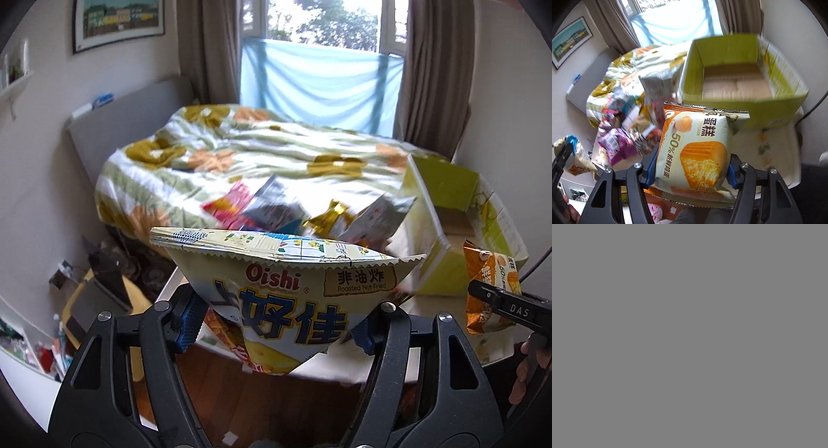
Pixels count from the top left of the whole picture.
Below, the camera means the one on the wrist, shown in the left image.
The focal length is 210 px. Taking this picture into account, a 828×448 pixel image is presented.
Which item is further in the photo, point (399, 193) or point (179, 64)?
point (179, 64)

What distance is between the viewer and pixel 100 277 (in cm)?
59.0

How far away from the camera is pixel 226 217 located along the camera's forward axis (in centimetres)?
38.6

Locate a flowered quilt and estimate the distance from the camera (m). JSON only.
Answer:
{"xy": [262, 148], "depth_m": 1.085}

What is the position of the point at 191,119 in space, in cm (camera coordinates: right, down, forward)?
(-52.2, -56.7, 115.0)

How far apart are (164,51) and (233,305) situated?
1794 mm

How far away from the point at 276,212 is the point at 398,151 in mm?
979

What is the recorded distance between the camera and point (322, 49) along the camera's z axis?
1216 mm

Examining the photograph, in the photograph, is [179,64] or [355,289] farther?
[179,64]

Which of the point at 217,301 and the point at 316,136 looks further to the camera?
the point at 316,136

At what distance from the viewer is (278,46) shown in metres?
1.268

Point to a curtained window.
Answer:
(321, 86)

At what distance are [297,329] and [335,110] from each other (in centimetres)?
171.4

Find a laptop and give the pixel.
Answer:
[100, 296]

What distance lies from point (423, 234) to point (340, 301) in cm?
33.2

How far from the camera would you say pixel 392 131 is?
1453 mm

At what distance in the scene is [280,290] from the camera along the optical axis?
0.073 metres

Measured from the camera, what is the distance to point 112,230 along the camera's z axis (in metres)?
0.919

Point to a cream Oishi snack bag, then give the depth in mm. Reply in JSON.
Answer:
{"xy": [287, 290], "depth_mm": 73}

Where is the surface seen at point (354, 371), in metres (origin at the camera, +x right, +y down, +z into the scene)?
(0.108, 0.221, 0.218)

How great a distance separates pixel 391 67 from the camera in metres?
1.135
